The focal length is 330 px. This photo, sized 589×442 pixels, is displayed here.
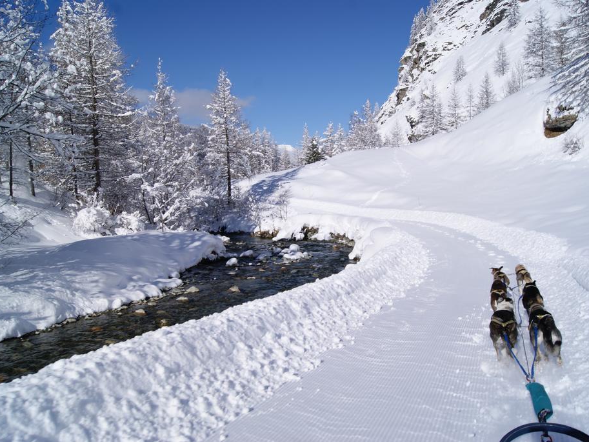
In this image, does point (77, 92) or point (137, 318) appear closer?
point (137, 318)

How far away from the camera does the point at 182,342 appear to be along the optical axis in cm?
483

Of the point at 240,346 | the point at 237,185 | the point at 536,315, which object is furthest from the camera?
the point at 237,185

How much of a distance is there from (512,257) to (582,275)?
159 inches

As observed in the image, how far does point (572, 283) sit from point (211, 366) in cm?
780

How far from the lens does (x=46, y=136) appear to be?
650 cm

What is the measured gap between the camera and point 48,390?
140 inches

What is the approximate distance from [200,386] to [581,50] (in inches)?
1276

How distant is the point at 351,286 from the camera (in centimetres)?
824

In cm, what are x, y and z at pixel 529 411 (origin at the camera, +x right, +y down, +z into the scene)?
(242, 196, 339)

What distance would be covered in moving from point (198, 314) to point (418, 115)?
7563 centimetres

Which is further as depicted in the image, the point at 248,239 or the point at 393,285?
the point at 248,239

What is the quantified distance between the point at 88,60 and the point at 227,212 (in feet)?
53.0

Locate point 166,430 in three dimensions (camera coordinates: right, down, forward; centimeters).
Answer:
(-140, 228, 356)

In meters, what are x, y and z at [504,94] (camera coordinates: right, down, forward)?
(43.36, -26.17, 68.31)

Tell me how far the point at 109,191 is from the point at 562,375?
24.0 meters

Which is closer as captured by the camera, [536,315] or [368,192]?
[536,315]

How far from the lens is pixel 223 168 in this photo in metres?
33.3

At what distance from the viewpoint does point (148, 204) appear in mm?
23316

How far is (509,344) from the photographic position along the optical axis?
14.0 ft

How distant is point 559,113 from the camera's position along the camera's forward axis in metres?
26.3

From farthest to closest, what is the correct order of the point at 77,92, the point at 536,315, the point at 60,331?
the point at 77,92
the point at 60,331
the point at 536,315

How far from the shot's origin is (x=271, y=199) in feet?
117
